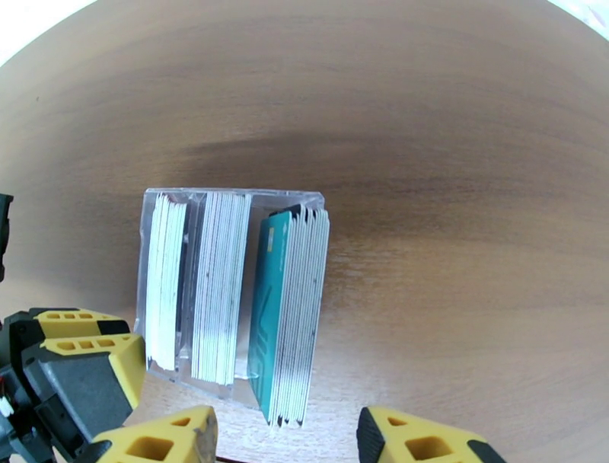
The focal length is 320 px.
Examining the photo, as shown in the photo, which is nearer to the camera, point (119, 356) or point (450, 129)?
point (119, 356)

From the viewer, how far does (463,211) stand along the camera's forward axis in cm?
18.8

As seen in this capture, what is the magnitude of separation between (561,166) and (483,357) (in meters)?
0.164

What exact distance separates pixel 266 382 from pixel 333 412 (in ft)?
0.303

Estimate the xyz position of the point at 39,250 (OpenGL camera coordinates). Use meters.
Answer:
(-0.244, 0.000, -0.221)

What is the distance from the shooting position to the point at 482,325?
186 mm

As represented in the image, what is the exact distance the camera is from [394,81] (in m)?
0.192

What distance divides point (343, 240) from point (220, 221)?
0.278 feet

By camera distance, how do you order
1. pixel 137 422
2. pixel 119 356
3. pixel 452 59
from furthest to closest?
pixel 137 422 > pixel 452 59 > pixel 119 356

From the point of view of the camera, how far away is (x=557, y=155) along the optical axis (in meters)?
0.180

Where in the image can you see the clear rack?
[227, 195]

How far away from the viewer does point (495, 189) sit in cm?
18.5

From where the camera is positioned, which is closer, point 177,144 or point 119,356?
point 119,356

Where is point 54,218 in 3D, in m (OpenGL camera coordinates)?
(-0.220, 0.029, -0.219)

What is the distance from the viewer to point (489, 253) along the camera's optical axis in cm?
18.6

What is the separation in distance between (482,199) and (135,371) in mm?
234

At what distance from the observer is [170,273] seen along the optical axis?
14.6 cm

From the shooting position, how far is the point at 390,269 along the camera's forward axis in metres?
0.193
